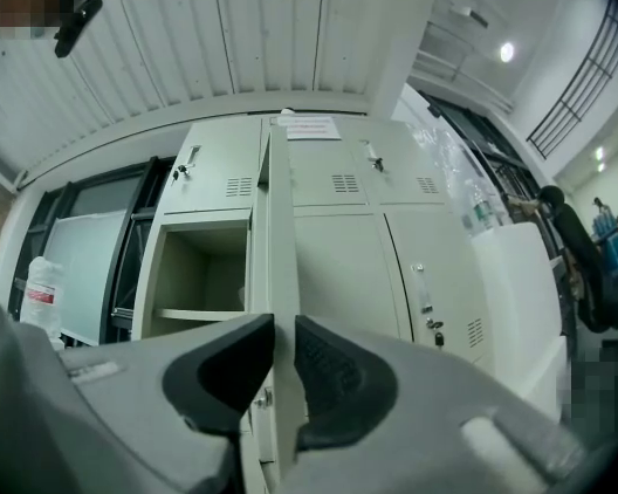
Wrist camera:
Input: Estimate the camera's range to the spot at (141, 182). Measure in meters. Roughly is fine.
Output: Around 1.16 meters.
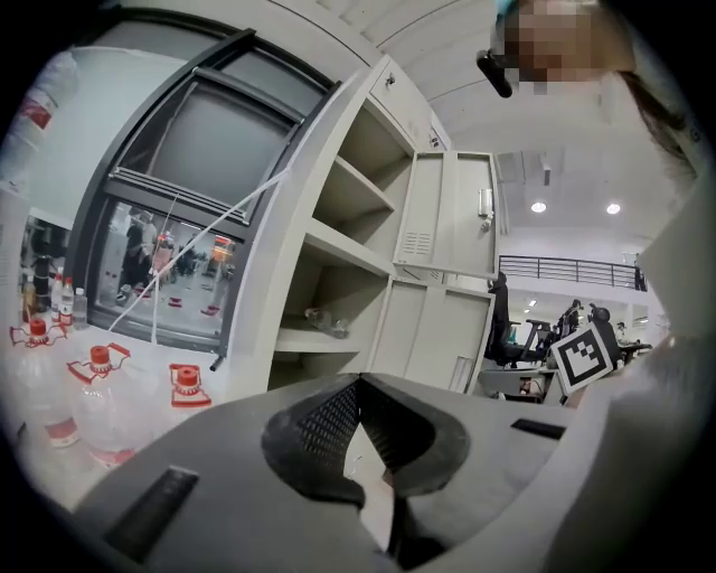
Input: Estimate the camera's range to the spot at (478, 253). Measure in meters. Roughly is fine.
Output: Around 0.36 meters.
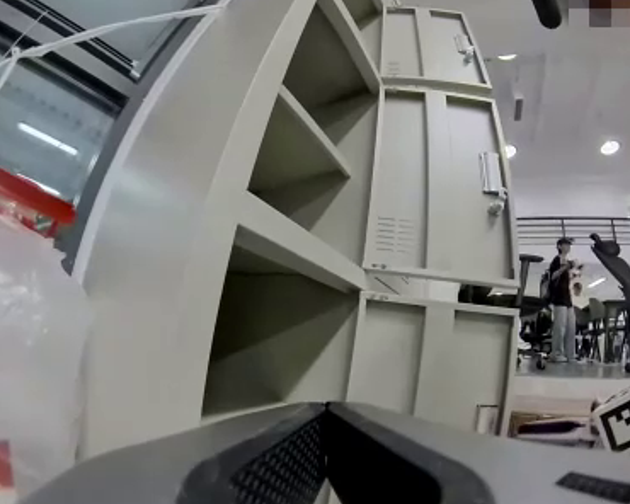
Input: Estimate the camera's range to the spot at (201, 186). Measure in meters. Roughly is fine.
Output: Around 0.18 meters.
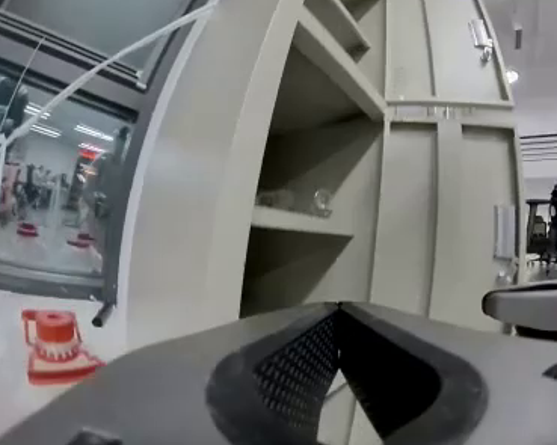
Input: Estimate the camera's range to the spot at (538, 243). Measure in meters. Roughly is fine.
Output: Around 0.95 meters.
